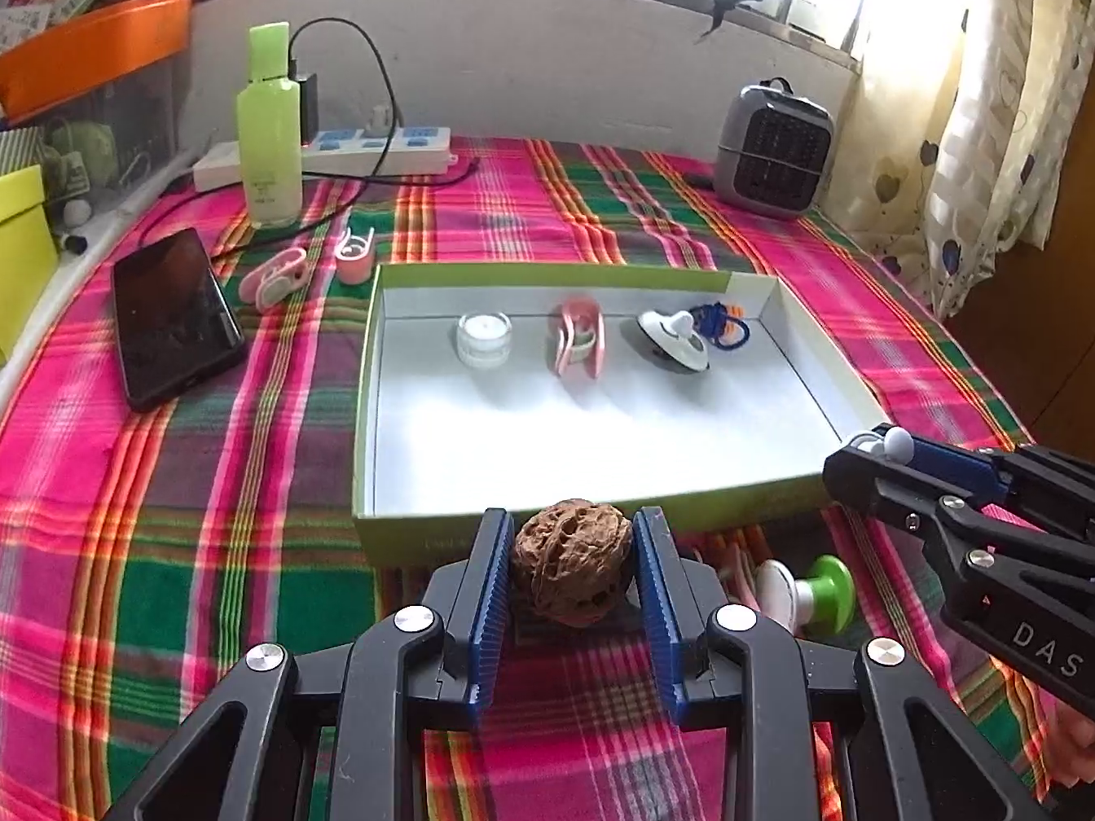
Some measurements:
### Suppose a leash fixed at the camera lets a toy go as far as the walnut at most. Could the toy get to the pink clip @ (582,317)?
No.

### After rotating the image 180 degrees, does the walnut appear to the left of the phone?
Yes.

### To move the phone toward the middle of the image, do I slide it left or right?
Right.

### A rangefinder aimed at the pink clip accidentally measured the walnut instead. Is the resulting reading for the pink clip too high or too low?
Too low.

